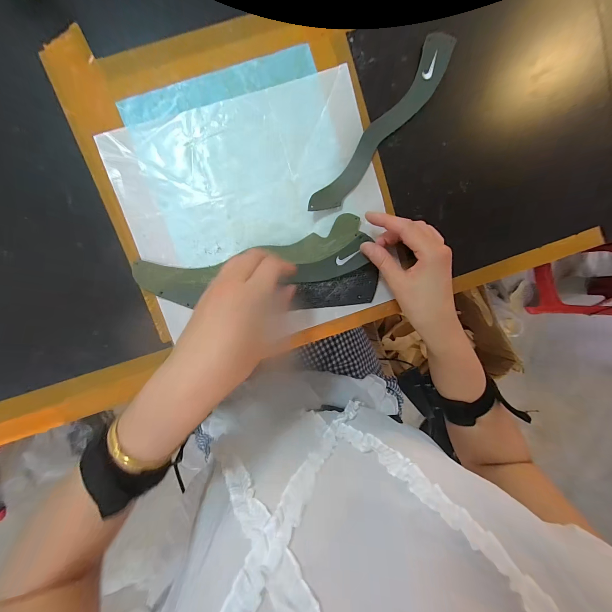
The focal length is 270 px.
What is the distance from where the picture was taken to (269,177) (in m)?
0.29

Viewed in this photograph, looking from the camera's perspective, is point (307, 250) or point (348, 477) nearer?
point (348, 477)

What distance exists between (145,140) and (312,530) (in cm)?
38.3

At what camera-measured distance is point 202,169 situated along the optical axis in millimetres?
287

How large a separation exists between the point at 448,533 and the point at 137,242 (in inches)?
14.25

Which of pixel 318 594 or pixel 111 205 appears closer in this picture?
pixel 318 594

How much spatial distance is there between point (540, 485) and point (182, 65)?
57.6 cm

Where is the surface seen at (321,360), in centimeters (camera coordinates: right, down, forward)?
(2.6, 9.3, 45.8)

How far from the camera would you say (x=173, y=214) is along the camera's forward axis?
0.945ft

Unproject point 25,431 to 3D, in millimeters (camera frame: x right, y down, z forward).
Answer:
(-313, 141, 298)

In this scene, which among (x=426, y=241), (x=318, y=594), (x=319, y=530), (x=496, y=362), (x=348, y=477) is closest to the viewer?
(x=318, y=594)

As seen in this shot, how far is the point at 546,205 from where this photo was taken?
0.46 meters

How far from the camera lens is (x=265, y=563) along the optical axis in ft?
0.56

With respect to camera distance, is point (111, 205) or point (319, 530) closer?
point (319, 530)

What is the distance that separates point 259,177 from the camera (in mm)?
293

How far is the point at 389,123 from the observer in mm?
298

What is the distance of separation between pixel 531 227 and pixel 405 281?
396 mm

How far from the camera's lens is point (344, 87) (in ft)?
0.95

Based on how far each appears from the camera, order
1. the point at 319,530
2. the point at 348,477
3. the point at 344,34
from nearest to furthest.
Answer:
the point at 319,530, the point at 348,477, the point at 344,34

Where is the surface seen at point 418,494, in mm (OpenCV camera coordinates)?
(81, 136, 193)

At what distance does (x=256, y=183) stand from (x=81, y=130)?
0.18m

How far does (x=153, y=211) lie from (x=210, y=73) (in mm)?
156

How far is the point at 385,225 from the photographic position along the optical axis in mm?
266
